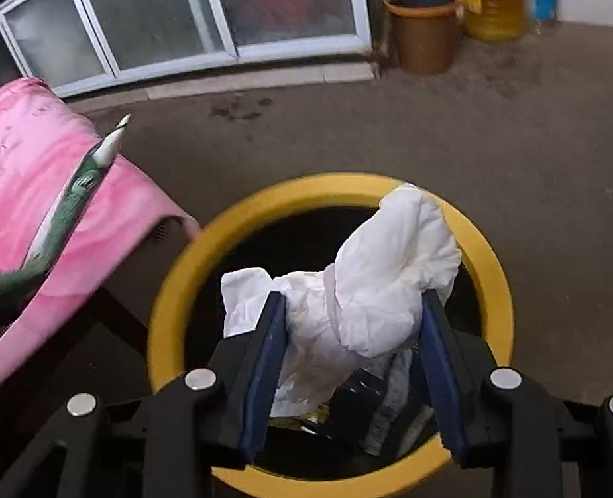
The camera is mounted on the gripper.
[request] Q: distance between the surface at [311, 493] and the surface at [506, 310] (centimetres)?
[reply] 17.2 centimetres.
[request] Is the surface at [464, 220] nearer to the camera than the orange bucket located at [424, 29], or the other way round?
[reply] The surface at [464, 220].
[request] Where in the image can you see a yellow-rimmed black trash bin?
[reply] [492, 284]
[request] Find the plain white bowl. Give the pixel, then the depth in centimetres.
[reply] No plain white bowl in this image.
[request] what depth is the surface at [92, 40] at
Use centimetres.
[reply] 133.6 centimetres.
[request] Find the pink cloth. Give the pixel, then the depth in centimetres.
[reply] [22, 179], 41.1 centimetres
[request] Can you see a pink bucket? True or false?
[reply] False.
